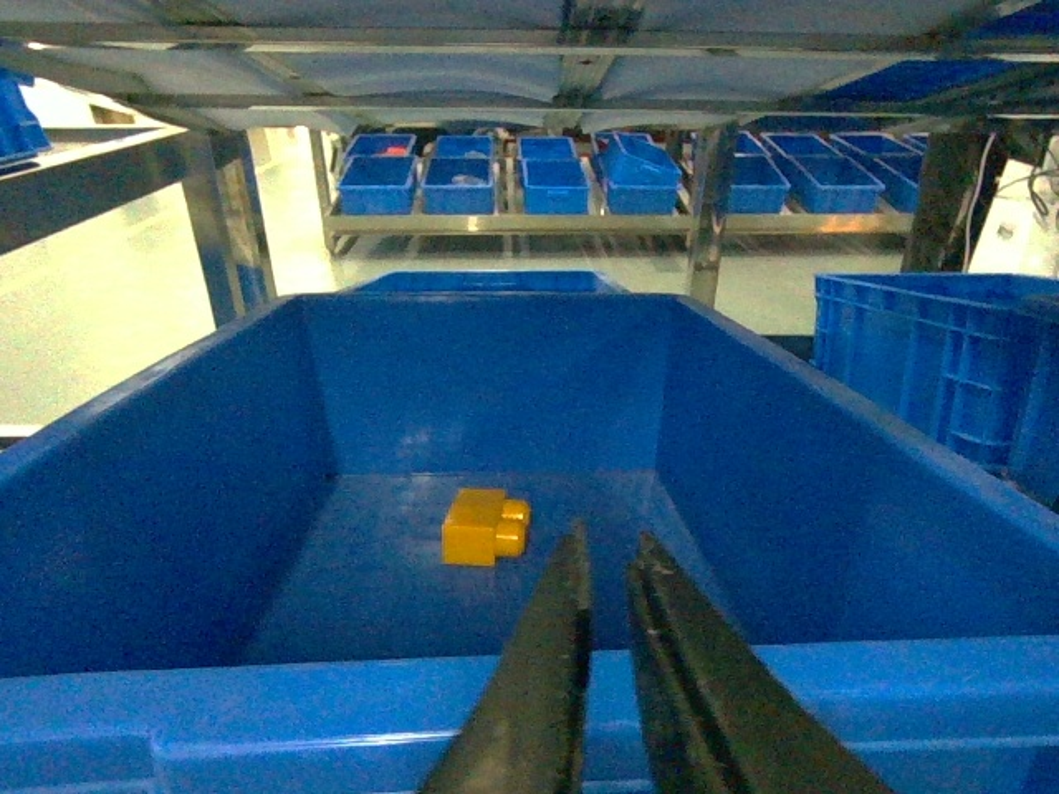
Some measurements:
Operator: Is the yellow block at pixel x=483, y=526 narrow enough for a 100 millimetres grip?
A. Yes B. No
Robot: A
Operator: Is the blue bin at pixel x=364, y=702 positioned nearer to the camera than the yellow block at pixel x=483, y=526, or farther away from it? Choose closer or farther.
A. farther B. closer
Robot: B
